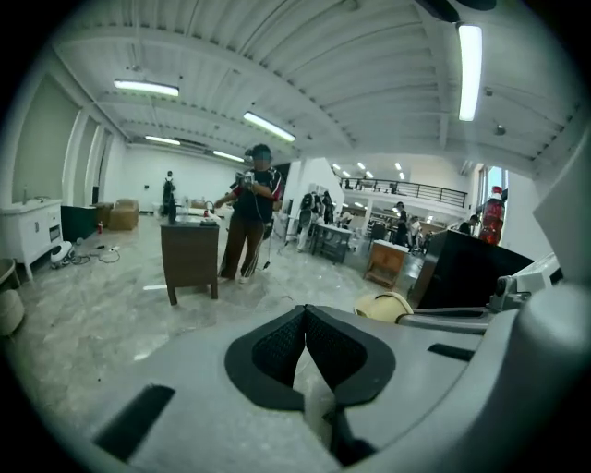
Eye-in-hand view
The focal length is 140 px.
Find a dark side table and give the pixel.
189,254
